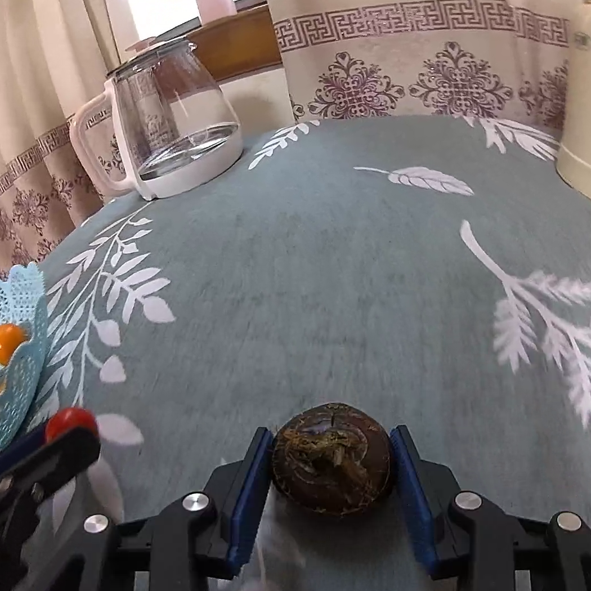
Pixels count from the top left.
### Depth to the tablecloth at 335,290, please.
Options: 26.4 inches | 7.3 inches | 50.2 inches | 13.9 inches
7.3 inches

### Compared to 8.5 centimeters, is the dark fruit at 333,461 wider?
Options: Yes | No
No

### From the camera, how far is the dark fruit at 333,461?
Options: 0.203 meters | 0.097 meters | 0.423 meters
0.097 meters

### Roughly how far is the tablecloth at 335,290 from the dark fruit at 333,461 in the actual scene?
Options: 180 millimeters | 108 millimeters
108 millimeters

